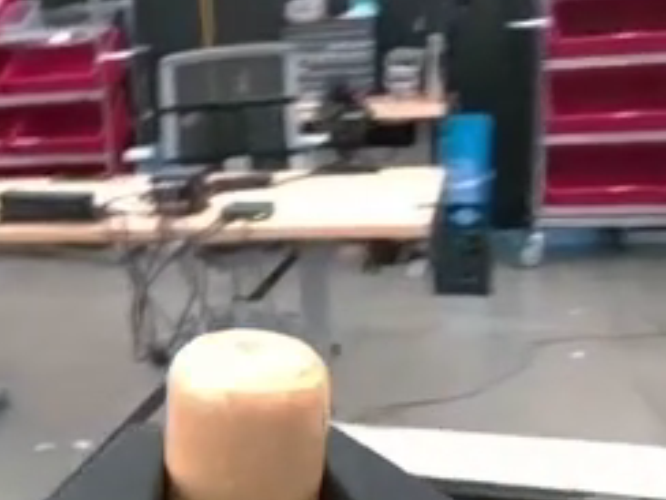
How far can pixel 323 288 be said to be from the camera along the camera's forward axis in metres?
2.428

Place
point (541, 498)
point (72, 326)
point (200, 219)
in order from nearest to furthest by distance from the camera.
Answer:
point (541, 498) → point (200, 219) → point (72, 326)

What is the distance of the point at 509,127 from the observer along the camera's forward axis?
15.162ft

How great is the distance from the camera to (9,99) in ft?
15.875

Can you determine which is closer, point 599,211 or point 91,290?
point 91,290

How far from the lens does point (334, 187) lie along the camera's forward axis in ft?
7.638

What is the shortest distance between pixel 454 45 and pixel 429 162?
60.0 cm

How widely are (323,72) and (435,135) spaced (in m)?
0.794

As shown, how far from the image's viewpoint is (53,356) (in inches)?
132.80

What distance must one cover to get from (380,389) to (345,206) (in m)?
1.138

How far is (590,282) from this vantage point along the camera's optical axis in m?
4.171

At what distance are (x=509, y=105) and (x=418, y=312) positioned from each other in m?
1.314

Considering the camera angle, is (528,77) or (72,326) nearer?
(72,326)

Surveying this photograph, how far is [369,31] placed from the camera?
484.2 cm

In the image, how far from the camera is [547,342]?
346.4 cm

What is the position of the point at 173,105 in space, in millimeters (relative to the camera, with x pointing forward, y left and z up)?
(3081, 562, 504)

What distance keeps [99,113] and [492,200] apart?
214.5 centimetres

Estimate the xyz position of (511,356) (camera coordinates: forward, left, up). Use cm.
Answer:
(334.6, -62.1, -38.9)

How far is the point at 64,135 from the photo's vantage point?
16.147 ft

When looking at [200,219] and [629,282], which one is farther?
[629,282]

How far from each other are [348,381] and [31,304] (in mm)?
1710

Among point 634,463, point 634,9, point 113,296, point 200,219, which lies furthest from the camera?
point 634,9

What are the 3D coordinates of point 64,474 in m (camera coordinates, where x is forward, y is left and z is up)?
(2.468, 0.785, -0.656)
